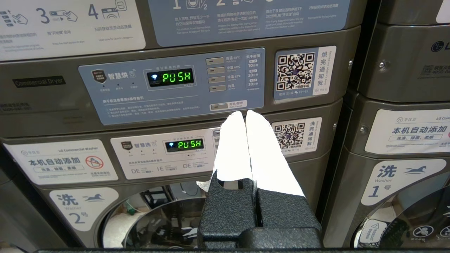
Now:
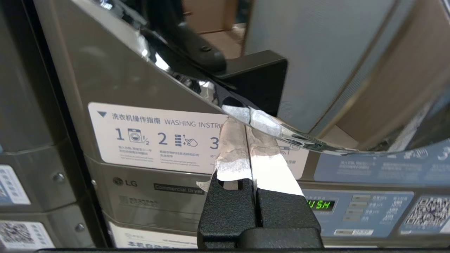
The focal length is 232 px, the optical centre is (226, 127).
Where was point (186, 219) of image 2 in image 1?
[64, 118]
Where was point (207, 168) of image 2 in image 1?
[53, 50]
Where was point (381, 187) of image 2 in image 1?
[229, 44]
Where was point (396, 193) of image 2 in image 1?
[246, 50]
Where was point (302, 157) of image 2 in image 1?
[135, 19]
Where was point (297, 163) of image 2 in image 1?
[134, 28]
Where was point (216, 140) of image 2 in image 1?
[42, 11]
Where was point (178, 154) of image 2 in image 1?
[16, 37]
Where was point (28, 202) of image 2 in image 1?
out of view
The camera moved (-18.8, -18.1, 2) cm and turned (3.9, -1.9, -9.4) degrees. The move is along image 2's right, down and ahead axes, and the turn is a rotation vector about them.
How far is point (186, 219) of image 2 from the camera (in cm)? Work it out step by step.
In image 1: (64, 118)
Lens distortion: small
Corrected for the turn = (64, 118) rotated by (-3.9, 1.9, 9.4) degrees = (78, 109)
Disparity in y = 109 − 219 = -110 px
Pixels from centre = 109 − 127 = -18 px
Depth = (focal length × move down − pixels from centre × move ahead) / disparity = (232 × (-18.1) − (-18) × 2) / (-110) = (-4199.2 − (-36)) / (-110) = -4163.2 / (-110) = 37.8 cm
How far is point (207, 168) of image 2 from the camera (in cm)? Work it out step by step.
In image 1: (53, 50)
Lens distortion: small
Corrected for the turn = (53, 50) rotated by (-3.9, 1.9, 9.4) degrees = (81, 43)
Disparity in x = 81 − 207 = -126 px
Pixels from centre = 81 − 226 = -145 px
Depth = (focal length × move right − pixels from centre × move ahead) / disparity = (232 × (-18.8) − (-145) × 2) / (-126) = (-4361.6 − (-290)) / (-126) = -4071.6 / (-126) = 32.3 cm
